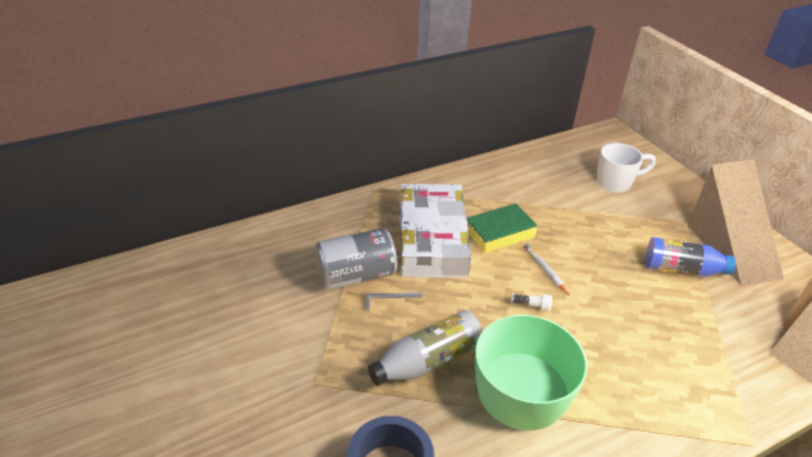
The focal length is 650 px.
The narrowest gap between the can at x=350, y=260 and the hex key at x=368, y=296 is 0.017 m.
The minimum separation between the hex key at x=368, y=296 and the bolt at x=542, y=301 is 0.132 m.
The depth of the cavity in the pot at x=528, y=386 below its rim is 0.068 m.
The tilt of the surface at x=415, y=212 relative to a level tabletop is 0°.
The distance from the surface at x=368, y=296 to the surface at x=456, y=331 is 0.166 m.
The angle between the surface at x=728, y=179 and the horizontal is 40°.
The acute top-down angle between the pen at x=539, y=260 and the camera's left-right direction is 66°.
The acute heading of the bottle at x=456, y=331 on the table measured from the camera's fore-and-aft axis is 56°.
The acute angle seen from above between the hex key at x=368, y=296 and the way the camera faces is 85°.
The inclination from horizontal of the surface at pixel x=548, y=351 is 80°.
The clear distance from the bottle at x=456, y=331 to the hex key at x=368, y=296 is 0.078 m.
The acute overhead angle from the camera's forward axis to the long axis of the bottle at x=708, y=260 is 80°.
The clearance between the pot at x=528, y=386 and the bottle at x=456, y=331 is 0.012 m.
